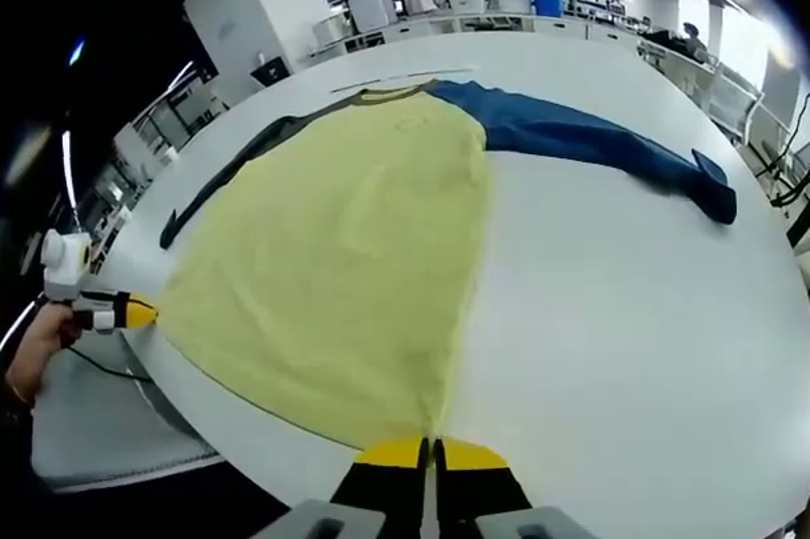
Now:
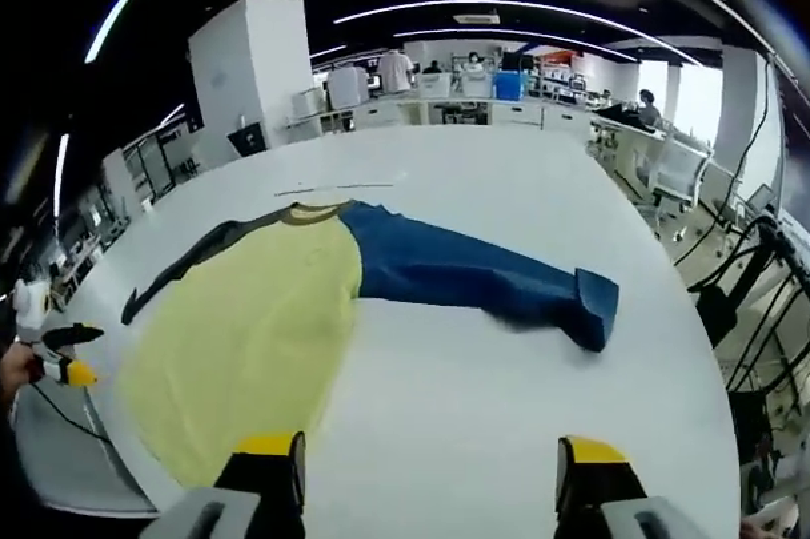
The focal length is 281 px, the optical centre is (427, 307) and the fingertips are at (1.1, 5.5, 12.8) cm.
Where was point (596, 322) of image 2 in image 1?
[730, 194]
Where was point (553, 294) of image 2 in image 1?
[684, 164]
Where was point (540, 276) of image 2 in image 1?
[663, 149]
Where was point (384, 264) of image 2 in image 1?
[507, 121]
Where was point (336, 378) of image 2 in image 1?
[488, 226]
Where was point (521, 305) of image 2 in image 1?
[661, 168]
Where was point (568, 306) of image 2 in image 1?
[700, 177]
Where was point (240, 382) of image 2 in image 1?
[341, 253]
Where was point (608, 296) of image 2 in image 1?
[724, 178]
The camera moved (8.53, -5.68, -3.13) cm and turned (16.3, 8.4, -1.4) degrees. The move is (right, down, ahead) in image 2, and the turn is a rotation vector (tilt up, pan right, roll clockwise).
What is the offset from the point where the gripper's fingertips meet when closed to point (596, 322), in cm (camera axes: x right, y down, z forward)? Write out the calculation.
Match in image 1: (730, 194)
Lens distortion: too large to triangulate
Estimated depth ≈ 19.9 cm
Right of the camera ≈ 13.8 cm
Down from the camera ≈ 1.3 cm
From the fingertips = (right, down, depth) − fingertips = (13.8, 1.3, 19.9) − (1.1, 5.5, 12.8) = (12.7, -4.2, 7.1) cm
Would closing now pinch that exact spot? no
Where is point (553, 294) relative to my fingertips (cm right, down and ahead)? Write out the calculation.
Match in image 1: (684, 164)
Lens distortion: too large to triangulate
Estimated depth ≈ 22.3 cm
Right of the camera ≈ 10.8 cm
Down from the camera ≈ -1.1 cm
From the fingertips = (right, down, depth) − fingertips = (10.8, -1.1, 22.3) − (1.1, 5.5, 12.8) = (9.7, -6.6, 9.5) cm
Would closing now pinch that exact spot? no
